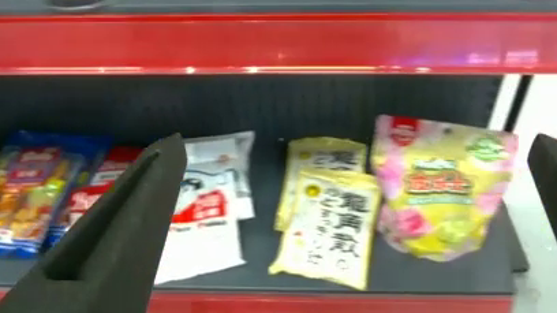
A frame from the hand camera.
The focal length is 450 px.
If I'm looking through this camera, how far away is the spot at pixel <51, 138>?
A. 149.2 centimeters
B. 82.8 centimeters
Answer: B
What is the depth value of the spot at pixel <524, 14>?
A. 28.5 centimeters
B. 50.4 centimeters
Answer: A
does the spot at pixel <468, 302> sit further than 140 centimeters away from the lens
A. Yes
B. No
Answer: B
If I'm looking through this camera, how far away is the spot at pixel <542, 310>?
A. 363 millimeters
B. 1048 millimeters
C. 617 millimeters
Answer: B
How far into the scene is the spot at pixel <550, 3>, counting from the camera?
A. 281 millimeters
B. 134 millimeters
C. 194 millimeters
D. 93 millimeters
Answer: A
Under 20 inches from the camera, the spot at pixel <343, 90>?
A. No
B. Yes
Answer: A
